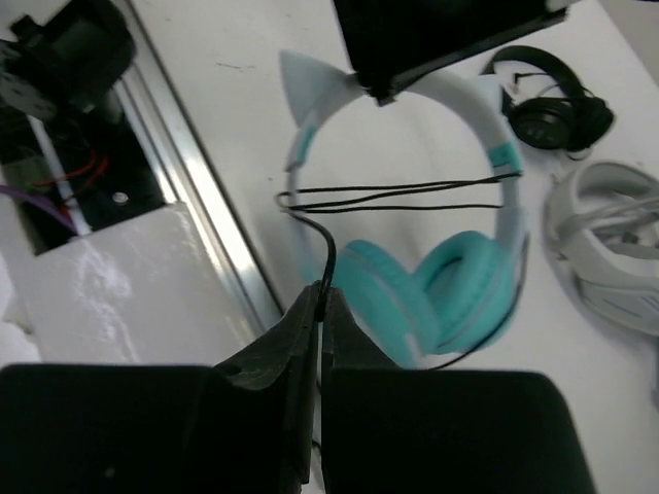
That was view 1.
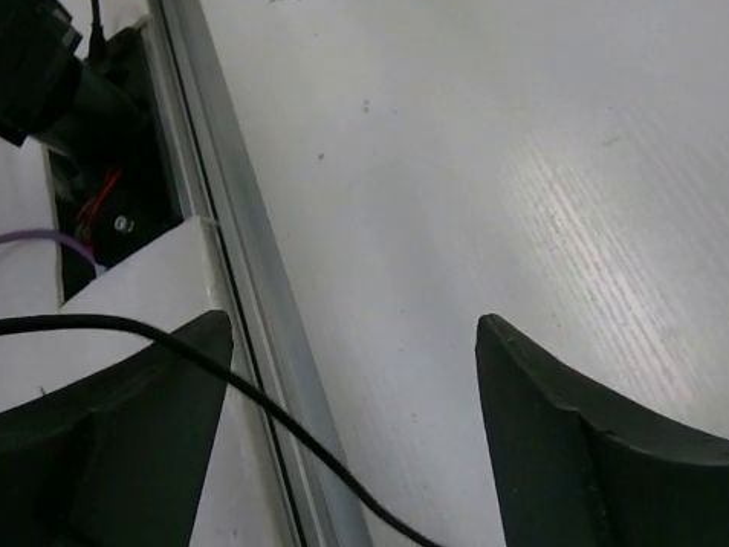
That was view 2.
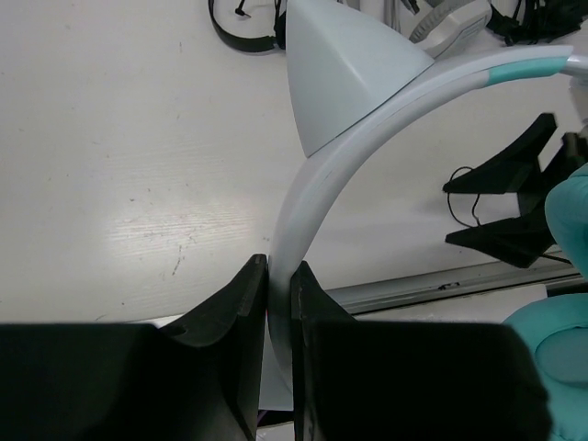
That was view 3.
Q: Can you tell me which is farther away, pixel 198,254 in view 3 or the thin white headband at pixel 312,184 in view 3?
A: pixel 198,254 in view 3
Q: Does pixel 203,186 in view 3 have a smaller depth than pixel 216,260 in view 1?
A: no
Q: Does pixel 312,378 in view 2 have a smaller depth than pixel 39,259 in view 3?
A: yes
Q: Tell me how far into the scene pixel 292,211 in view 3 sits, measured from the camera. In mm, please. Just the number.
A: 122
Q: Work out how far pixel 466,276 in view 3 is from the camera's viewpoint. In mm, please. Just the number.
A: 544
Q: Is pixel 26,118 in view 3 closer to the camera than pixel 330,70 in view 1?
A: no
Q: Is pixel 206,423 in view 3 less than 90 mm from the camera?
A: yes
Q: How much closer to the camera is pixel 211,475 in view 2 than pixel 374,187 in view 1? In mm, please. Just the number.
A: 126
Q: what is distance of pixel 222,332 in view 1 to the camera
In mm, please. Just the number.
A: 357
